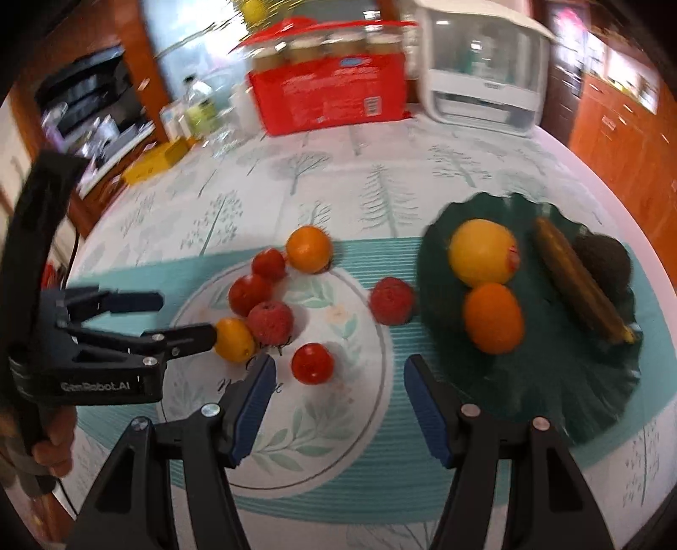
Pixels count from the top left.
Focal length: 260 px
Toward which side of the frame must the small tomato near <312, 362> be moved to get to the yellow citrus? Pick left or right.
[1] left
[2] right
[2] right

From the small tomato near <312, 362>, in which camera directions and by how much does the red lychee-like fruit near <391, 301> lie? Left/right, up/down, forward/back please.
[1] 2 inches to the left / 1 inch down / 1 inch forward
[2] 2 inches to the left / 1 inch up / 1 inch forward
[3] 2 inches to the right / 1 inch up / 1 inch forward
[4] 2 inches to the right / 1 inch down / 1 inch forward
[3] 2 inches to the right / 1 inch up / 1 inch forward

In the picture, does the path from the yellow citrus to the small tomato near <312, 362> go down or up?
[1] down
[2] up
[1] down

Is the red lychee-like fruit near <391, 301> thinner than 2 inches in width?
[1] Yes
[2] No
[1] Yes

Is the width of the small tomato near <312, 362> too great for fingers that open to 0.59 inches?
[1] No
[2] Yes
[2] Yes

